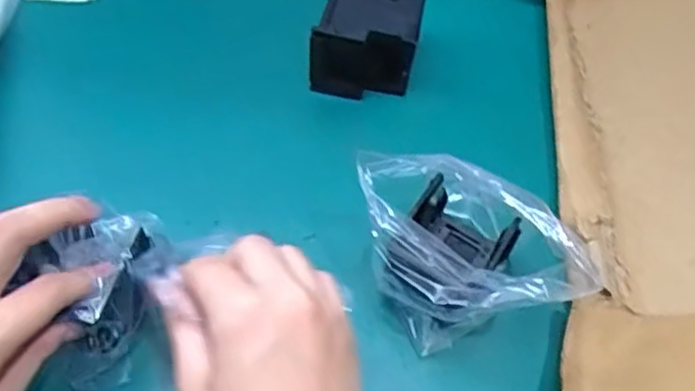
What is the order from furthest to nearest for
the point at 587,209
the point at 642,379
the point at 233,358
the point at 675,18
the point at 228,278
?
the point at 675,18
the point at 587,209
the point at 642,379
the point at 228,278
the point at 233,358

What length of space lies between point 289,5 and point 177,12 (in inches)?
3.99

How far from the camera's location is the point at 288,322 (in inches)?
11.33

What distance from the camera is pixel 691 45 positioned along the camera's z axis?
0.502m

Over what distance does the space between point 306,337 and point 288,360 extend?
1.3cm

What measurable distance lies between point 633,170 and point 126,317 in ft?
1.110

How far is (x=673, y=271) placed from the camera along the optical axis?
44.1 cm

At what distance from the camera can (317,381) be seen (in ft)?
0.949

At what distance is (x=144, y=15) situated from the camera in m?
0.617

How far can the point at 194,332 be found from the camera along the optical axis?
1.038ft

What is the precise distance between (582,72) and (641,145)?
71mm

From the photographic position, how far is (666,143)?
48.2 centimetres

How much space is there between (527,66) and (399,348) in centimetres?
23.2

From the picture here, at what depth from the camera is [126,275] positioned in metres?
0.373

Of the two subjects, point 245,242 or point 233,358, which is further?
point 245,242

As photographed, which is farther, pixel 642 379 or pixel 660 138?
pixel 660 138

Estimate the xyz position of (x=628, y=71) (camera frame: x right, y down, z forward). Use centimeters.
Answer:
(20.4, -9.0, 51.1)

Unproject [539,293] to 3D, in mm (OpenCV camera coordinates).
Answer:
(93, 47, 342)

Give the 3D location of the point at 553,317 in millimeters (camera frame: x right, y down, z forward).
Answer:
(128, 76, 440)

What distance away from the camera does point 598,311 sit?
1.412 ft

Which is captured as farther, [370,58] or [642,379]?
[370,58]

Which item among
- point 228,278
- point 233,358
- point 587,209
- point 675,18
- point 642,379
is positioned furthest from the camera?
point 675,18
